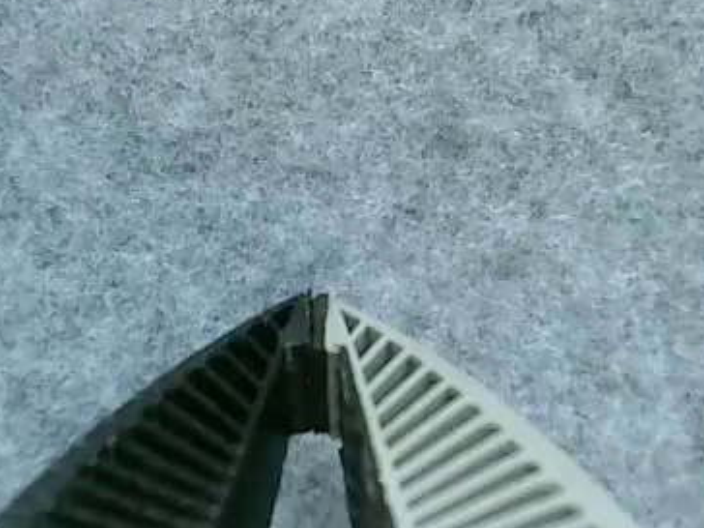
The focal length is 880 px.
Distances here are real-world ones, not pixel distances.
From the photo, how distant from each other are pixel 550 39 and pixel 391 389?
56 mm

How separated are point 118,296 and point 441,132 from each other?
0.05 m

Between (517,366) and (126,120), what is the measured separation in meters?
0.07

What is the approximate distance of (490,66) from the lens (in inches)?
4.87

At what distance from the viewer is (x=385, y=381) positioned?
10.6 cm

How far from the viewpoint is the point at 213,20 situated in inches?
4.83

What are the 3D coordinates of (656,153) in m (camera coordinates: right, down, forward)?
(0.043, -0.016, 0.124)

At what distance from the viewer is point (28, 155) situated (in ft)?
0.40

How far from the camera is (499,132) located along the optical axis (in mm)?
124

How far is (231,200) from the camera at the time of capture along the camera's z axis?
123 millimetres

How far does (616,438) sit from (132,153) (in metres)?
0.08

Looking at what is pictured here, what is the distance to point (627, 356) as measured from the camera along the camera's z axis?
0.12 m

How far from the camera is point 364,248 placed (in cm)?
12.4

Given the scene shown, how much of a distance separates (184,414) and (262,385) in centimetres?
1.0

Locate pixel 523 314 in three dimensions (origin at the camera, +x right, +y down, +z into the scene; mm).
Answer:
(24, 7, 124)

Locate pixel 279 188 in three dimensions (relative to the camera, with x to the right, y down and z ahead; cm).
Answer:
(-1.0, -1.1, 12.4)

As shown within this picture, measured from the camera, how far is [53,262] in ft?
0.40

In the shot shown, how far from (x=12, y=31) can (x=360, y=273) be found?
6.0 centimetres
